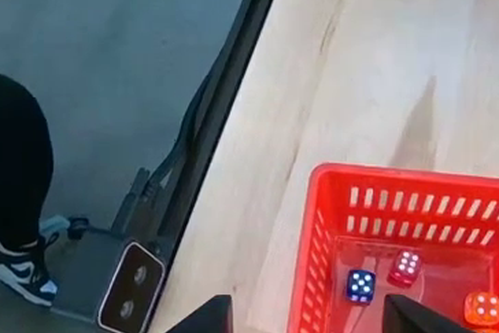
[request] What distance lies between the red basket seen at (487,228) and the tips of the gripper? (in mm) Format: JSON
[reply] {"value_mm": 151}
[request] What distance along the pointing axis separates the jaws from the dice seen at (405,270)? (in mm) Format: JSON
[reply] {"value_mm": 112}
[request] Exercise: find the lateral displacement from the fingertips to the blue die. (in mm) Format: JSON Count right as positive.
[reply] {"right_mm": 35}
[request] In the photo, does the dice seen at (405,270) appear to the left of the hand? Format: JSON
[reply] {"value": false}
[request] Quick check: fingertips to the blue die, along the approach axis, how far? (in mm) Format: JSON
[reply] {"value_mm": 111}
